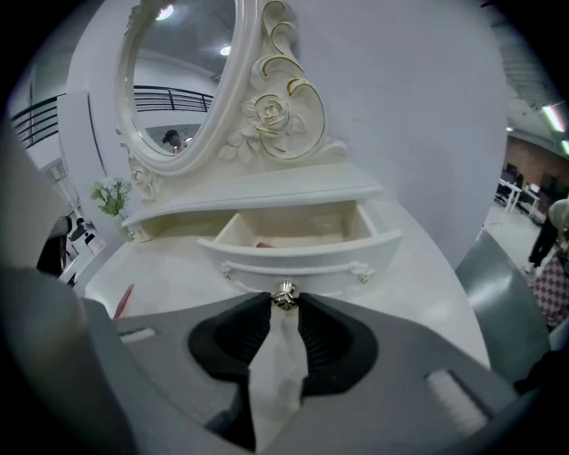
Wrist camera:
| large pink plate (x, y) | no large pink plate in view |
| the drawer near column 297, row 262 depth estimate | 0.102 metres |
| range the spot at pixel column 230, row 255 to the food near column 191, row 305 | no food in this image |
